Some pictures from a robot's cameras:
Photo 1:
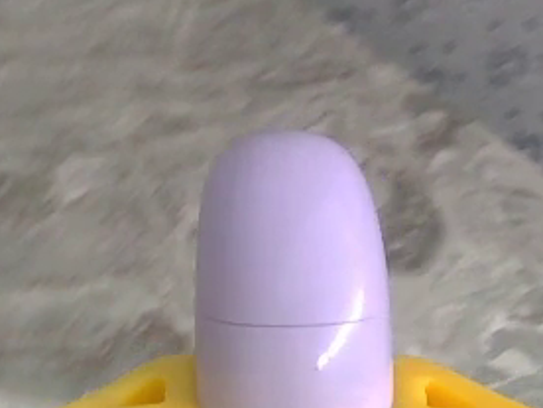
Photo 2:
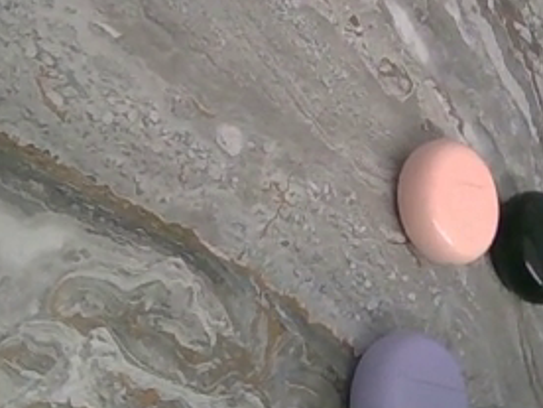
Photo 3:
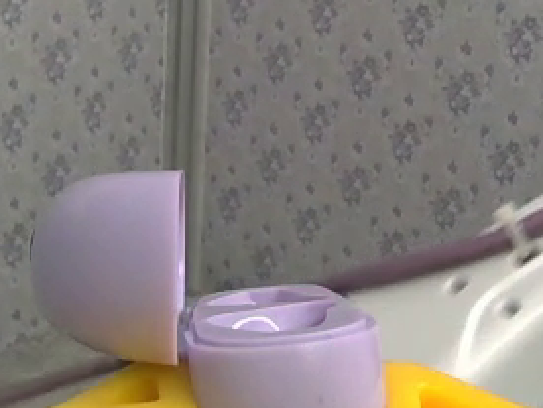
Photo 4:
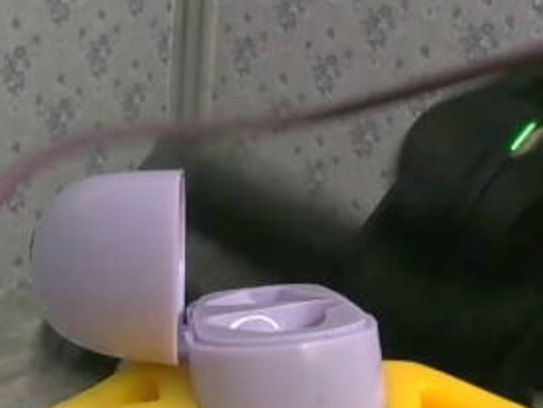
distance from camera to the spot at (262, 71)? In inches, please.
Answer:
36.8
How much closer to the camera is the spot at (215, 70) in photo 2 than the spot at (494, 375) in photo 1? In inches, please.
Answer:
8.8
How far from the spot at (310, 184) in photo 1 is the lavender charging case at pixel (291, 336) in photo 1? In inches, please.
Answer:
0.6
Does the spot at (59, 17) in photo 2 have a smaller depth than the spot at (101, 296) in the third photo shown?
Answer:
no
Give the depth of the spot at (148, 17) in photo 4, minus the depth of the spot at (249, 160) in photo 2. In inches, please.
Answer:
25.6
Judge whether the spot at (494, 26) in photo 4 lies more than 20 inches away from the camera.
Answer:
yes
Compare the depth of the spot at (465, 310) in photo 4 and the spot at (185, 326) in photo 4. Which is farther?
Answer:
spot at (465, 310) in photo 4
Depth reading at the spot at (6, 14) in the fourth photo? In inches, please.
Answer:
29.2
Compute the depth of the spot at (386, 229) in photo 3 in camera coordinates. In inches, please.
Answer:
35.6
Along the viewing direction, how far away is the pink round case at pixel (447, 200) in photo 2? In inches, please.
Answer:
11.6
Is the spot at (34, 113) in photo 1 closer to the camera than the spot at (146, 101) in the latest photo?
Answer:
yes
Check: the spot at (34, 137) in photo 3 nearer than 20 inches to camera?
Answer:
no
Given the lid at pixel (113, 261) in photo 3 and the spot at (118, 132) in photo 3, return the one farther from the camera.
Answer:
spot at (118, 132) in photo 3
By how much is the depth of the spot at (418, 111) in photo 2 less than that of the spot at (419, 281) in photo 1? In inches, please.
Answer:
7.7
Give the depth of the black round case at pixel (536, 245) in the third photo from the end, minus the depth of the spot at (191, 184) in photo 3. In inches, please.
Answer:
-27.6
